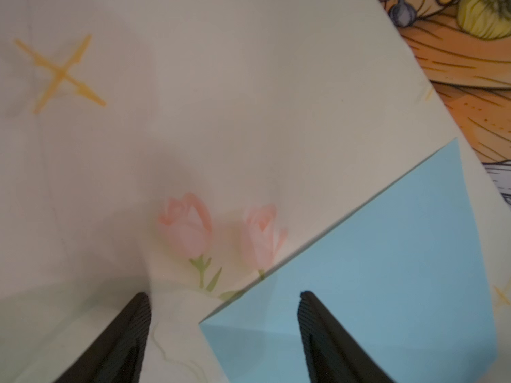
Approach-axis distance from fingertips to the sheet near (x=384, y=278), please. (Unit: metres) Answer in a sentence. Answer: The fingertips would draw even with the sheet near (x=384, y=278) after a forward move of 0.039 m.
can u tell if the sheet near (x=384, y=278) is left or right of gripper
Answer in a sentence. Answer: To grasp the sheet near (x=384, y=278), the jaws have to slide right.
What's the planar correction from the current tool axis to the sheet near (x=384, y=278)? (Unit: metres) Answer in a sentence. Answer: The sideways and vertical offset from the gripper's axis to the sheet near (x=384, y=278) is 0.099 m to the right and 0.031 m down.
